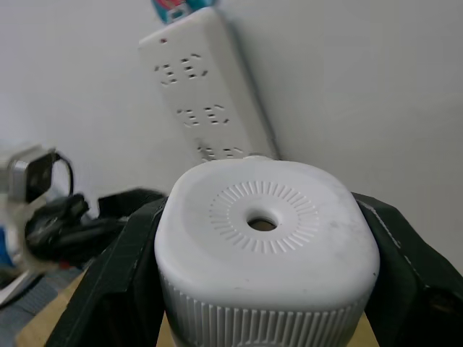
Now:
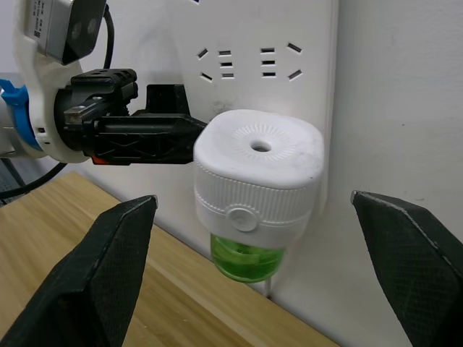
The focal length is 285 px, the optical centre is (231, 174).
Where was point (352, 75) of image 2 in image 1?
[283, 94]
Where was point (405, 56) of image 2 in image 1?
[308, 72]
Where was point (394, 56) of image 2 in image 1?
[302, 74]
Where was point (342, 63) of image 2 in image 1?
[273, 89]
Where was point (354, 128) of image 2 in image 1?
[301, 129]
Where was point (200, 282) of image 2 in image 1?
hidden
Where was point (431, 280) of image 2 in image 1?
on the gripper
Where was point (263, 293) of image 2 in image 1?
hidden
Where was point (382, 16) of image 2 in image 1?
[283, 53]
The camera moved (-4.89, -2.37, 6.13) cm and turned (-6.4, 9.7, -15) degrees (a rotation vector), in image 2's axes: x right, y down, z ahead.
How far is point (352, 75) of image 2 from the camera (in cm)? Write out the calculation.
Match in image 1: (283, 94)
Lens distortion: small
With the camera's turn undone = (283, 94) rotated by (6.4, -9.7, 15) degrees = (259, 71)
Disparity in x = 259 - 352 = -93 px
Pixels from centre = 259 - 231 = 28 px
Depth = (focal length · move right - pixels from centre · move ahead) / disparity = (285 · (-4.89) - 28 · 6.13) / (-93) = (-1393.65 - 171.64) / (-93) = -1565.29 / (-93) = 16.8 cm
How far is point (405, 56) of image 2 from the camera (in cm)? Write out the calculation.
Match in image 1: (308, 72)
Lens distortion: small
With the camera's turn undone = (308, 72) rotated by (6.4, -9.7, 15) degrees = (288, 57)
Disparity in x = 288 - 405 = -117 px
Pixels from centre = 288 - 231 = 57 px
Depth = (focal length · move right - pixels from centre · move ahead) / disparity = (285 · (-4.89) - 57 · 6.13) / (-117) = (-1393.65 - 349.41) / (-117) = -1743.06 / (-117) = 14.9 cm
